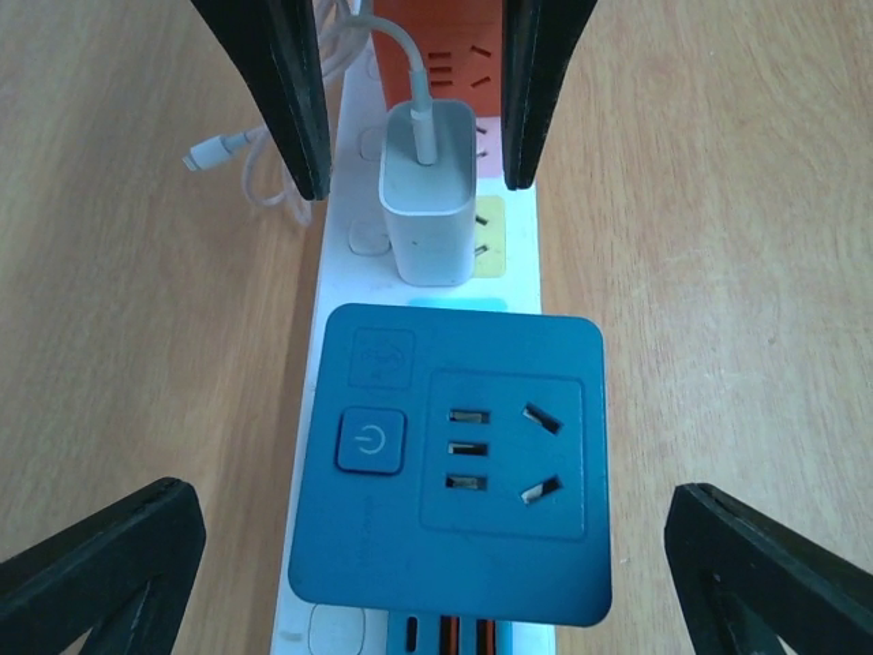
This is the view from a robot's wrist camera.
What's the grasp width for the blue adapter cube? I need it in inches. Number only. Answer: 2.3
